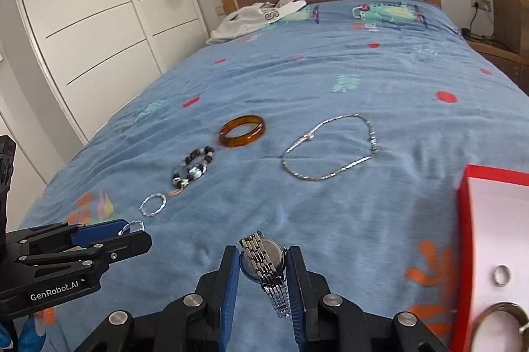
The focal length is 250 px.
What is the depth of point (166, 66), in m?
1.457
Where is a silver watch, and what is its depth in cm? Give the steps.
Position in the image: (262, 257)
Opposite edges: (246, 276), (283, 273)
Size in pixels = sqrt((283 - 246)^2 + (276 - 273)^2) = 37 px
Physical size ≈ 1.8 cm
Distance = focal length * physical size / size in pixels = 250 * 1.8 / 37 = 12.2 cm
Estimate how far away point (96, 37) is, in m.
0.926
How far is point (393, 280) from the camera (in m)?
0.167
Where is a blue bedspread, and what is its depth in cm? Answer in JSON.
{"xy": [378, 228], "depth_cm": 20.4}
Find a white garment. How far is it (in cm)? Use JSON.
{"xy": [251, 19], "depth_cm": 118.3}
